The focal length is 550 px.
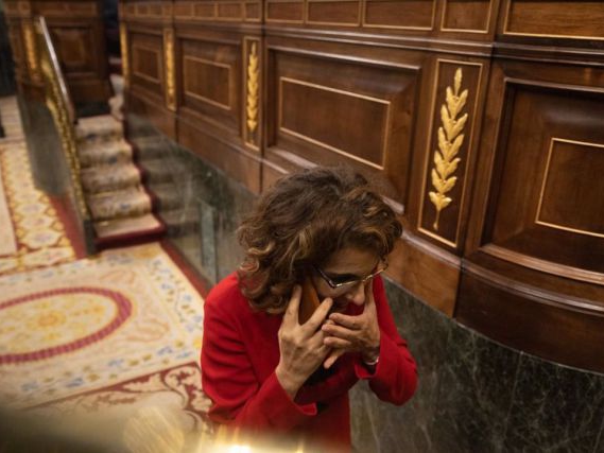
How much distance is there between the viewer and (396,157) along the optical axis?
82.8 inches

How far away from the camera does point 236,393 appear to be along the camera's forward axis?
1.25 meters

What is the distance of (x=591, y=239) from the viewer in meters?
1.59

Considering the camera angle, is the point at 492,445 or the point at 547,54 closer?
the point at 547,54

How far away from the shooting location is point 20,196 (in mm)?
6075

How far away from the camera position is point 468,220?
71.6 inches

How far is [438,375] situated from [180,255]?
10.7 feet

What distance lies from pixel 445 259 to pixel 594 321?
0.50 m

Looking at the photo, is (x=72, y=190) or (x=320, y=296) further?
(x=72, y=190)

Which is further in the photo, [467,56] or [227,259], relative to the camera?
[227,259]

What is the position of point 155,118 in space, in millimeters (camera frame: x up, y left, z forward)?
(970, 1313, 4916)

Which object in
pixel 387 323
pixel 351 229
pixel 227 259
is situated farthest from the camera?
pixel 227 259

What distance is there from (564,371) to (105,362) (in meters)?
2.59

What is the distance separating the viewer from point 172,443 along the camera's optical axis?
1.58 feet

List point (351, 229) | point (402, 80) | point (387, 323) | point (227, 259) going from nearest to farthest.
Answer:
1. point (351, 229)
2. point (387, 323)
3. point (402, 80)
4. point (227, 259)

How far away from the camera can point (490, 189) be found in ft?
5.70

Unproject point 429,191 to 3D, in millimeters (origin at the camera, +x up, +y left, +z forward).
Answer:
(124, -450, 1943)

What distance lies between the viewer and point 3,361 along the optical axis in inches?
127

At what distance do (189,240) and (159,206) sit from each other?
0.85 m

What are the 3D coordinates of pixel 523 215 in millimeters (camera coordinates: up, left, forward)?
(33, -684, 1697)

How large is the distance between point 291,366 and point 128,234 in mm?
4152

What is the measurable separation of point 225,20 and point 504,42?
2158 mm

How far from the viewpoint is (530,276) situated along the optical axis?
1704 mm
